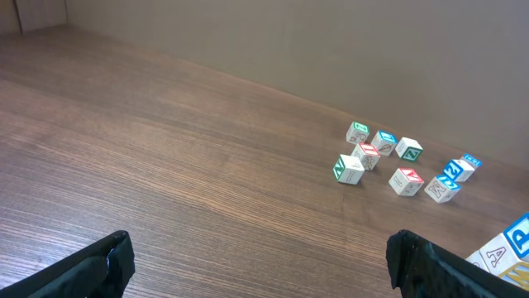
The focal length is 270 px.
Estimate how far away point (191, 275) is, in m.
0.23
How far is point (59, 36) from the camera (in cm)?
52.8
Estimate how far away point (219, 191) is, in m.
0.31
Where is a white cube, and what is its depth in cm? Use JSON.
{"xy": [407, 181], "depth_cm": 38.9}
